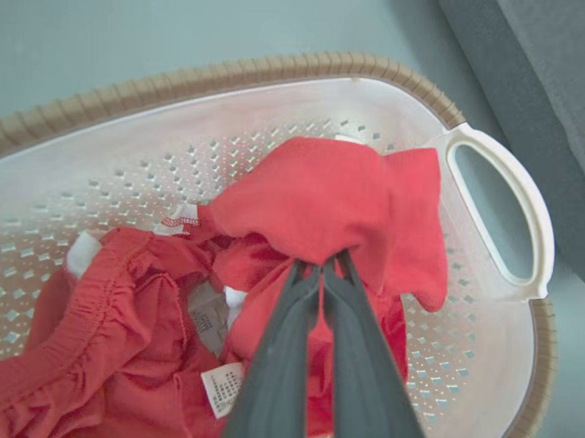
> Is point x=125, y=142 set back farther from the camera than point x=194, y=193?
No
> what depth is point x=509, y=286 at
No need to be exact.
16 cm
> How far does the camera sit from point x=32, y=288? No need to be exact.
18 cm
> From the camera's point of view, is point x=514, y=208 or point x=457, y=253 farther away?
Point x=514, y=208
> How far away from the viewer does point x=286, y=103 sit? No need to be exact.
17 cm
